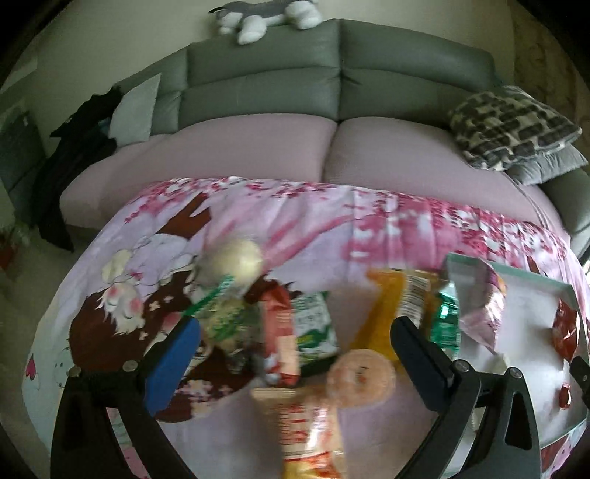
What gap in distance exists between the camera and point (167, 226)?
1.038ft

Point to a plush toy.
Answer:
(269,14)

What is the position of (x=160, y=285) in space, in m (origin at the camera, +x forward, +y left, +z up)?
(0.245, 0.165, -0.039)

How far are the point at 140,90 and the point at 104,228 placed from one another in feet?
3.461

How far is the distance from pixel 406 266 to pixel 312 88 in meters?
0.842

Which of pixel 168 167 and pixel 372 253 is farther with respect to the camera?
pixel 168 167

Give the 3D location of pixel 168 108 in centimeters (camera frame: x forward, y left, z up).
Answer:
(86.8, 65.4, 76.0)

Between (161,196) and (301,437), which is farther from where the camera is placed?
(161,196)

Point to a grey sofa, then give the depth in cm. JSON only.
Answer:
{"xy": [332, 81], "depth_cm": 72.0}

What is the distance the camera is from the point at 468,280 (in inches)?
8.32

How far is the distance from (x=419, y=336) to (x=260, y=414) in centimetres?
14.8

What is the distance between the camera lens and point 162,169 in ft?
1.730

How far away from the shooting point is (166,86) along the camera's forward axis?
0.828 m

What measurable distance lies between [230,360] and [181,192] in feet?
1.109

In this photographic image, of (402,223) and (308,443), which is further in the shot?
(402,223)

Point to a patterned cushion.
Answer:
[512, 129]

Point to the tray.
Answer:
[531,275]

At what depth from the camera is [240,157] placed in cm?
50.3

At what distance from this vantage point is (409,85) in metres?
0.619

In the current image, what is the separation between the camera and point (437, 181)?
0.370 m

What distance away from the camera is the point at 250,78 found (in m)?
0.762
